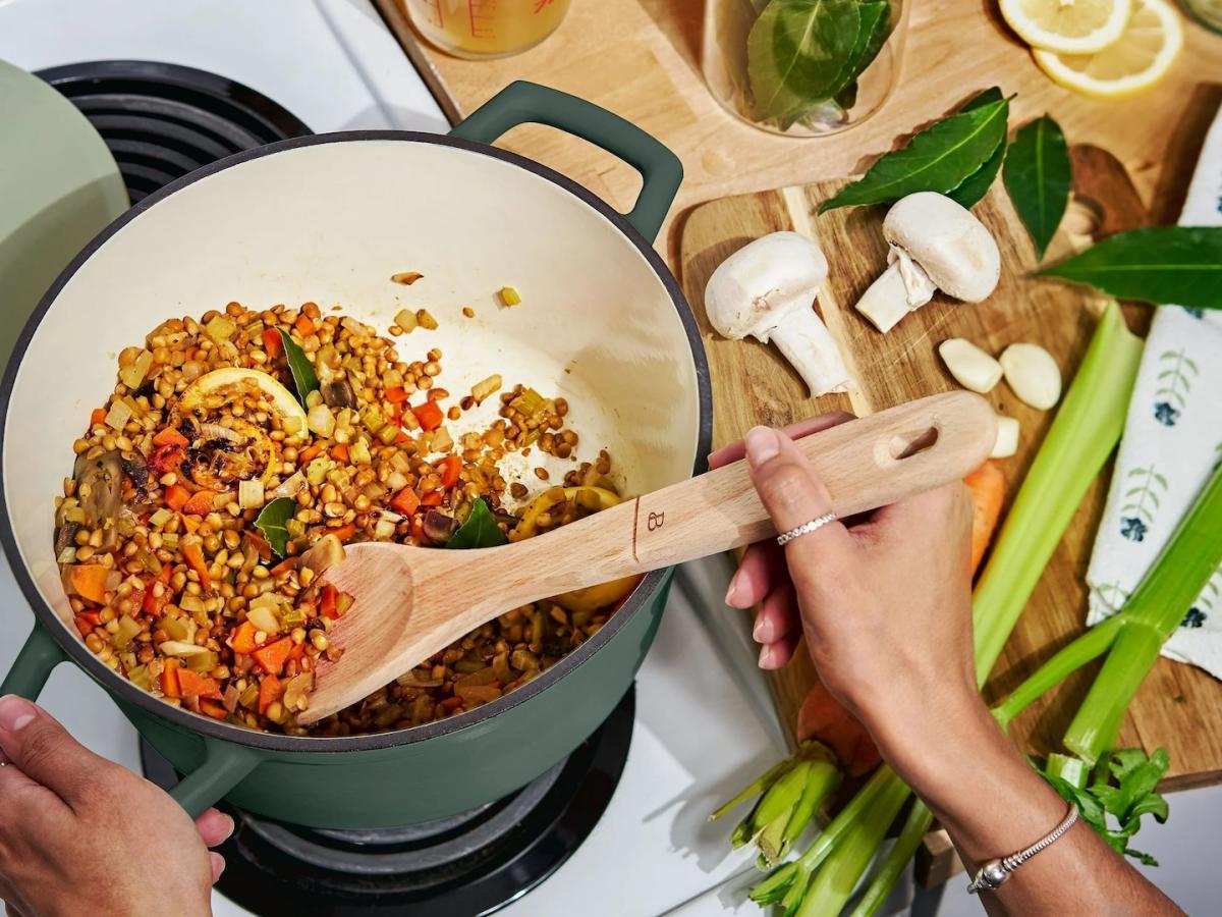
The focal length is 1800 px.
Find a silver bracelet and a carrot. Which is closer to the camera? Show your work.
Silver bracelet: at (1018, 858), depth ≈ 68.5 cm
Carrot: at (985, 506), depth ≈ 79.6 cm
Comparison: 68.5 < 79.6
Closer: silver bracelet
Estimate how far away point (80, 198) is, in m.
0.777
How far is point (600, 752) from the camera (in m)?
0.771
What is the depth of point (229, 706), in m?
0.711
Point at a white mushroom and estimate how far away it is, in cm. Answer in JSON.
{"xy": [778, 306], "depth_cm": 79.8}
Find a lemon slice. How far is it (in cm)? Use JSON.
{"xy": [238, 380], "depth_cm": 77.0}
